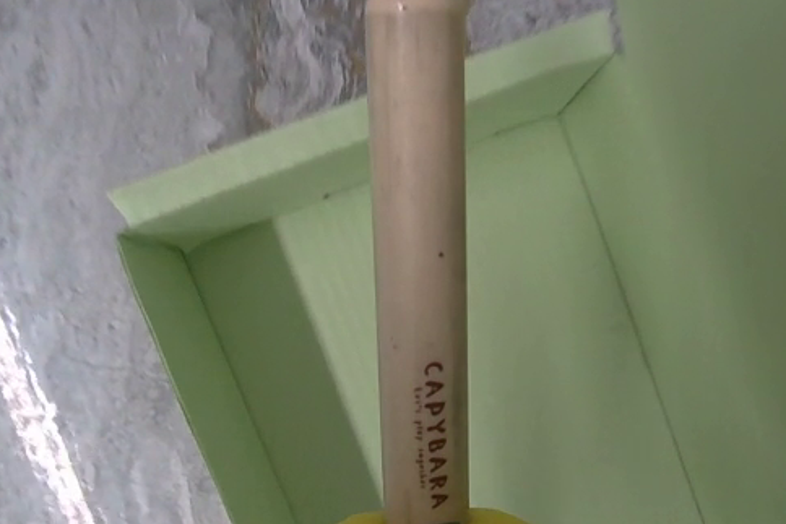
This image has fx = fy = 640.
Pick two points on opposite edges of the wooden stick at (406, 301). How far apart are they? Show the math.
Real size ≈ 1.1 cm
Edge pixels: (375, 301), (464, 301)
Size in the image = 464 − 375 = 89 px
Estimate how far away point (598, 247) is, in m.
0.165
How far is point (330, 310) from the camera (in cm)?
15.9
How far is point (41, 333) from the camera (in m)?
0.152
